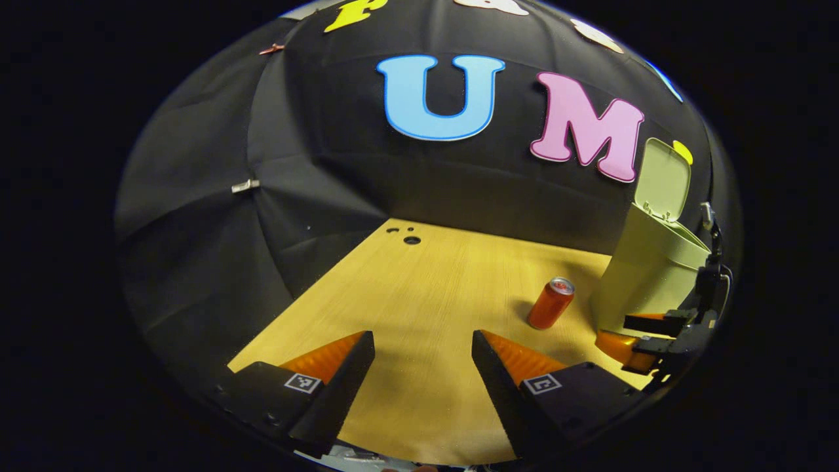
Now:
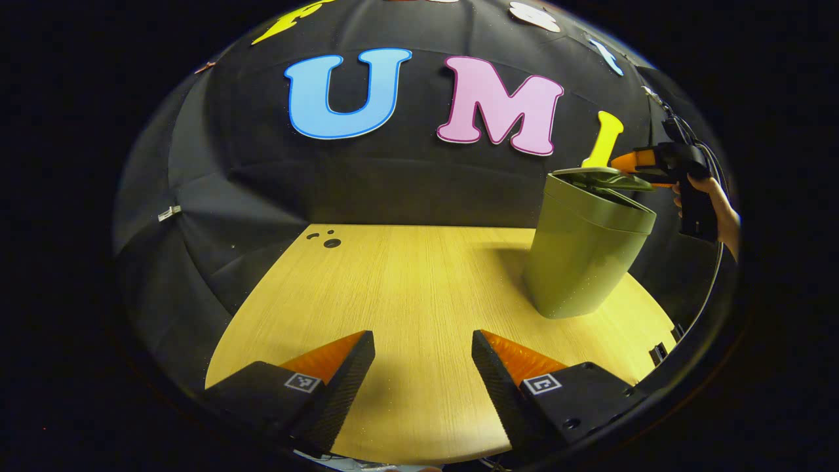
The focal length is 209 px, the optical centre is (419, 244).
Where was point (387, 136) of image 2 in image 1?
[481, 144]
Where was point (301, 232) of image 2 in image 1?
[381, 225]
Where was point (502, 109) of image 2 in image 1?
[591, 131]
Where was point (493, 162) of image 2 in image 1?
[578, 183]
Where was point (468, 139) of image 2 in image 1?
[559, 157]
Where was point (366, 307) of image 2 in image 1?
[442, 307]
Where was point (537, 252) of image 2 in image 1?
[607, 278]
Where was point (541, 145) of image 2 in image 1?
[625, 172]
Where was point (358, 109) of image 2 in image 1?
[456, 113]
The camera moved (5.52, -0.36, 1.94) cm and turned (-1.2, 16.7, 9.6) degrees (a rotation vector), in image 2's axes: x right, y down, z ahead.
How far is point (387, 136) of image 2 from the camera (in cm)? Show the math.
In image 1: (481, 144)
Lens distortion: too large to triangulate
Depth by eye ≈ 47.5 cm
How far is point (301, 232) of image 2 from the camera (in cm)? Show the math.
In image 1: (381, 225)
Lens distortion: too large to triangulate
Depth by eye ≈ 68.8 cm
